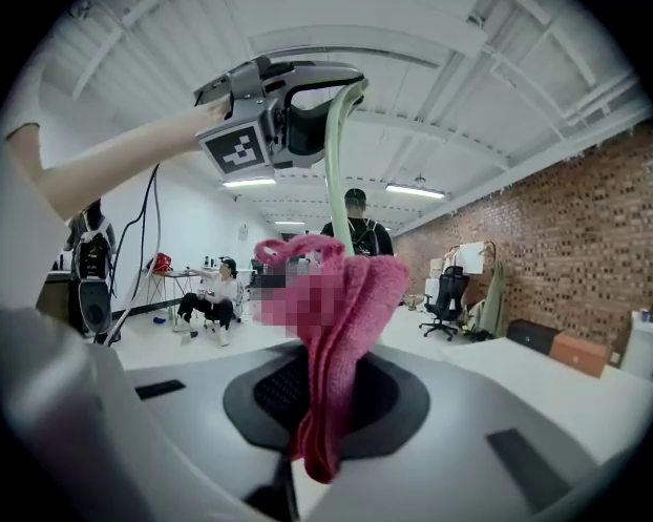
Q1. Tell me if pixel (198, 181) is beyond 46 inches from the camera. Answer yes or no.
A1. Yes

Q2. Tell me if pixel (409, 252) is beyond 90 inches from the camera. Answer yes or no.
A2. Yes

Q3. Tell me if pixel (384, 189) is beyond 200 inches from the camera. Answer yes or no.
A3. No

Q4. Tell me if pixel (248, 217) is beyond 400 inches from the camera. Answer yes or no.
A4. No

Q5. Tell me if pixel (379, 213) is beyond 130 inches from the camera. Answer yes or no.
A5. Yes

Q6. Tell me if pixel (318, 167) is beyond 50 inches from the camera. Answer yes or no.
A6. Yes

